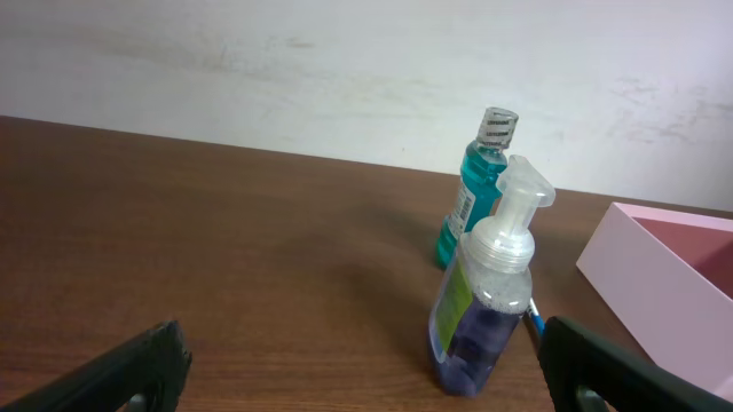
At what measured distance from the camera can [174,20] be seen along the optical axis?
50.5 cm

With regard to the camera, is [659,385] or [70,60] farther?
[70,60]

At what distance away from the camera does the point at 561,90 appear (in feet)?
1.946

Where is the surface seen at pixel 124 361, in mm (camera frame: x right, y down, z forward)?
(-48, 30, 72)

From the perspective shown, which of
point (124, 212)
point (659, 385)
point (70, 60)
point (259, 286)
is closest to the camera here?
point (659, 385)

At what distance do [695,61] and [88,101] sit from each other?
3.084ft

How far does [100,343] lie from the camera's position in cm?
26.7

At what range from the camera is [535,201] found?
0.228 meters

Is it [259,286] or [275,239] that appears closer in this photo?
[259,286]

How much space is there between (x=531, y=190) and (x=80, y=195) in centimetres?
46.8

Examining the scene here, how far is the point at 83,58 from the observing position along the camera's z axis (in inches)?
20.56

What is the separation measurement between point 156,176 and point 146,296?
0.221 meters

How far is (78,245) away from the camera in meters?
0.348

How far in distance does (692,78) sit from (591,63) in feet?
0.587

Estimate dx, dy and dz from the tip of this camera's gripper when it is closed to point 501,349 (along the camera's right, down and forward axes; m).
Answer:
(0.095, 0.067, 0.166)

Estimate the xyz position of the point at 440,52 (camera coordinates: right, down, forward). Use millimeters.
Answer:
(108, -230, 550)

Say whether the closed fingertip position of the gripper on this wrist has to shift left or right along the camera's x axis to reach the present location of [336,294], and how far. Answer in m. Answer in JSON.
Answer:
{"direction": "left", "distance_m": 0.029}

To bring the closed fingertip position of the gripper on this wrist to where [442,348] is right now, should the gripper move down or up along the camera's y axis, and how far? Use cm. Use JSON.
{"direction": "down", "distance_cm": 7.4}

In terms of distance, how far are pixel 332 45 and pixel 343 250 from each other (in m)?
0.307

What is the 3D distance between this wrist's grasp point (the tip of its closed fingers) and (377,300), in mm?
266

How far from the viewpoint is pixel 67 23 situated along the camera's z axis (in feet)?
1.636

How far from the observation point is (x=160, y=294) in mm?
316

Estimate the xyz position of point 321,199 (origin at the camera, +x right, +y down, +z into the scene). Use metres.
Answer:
(-0.062, -0.010, 0.502)

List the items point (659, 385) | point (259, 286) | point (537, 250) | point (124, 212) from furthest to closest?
point (537, 250) → point (124, 212) → point (259, 286) → point (659, 385)

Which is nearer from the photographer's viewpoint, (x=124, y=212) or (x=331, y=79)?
(x=124, y=212)

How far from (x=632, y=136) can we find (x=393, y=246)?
0.510 meters

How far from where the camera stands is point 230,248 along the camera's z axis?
38.3 cm
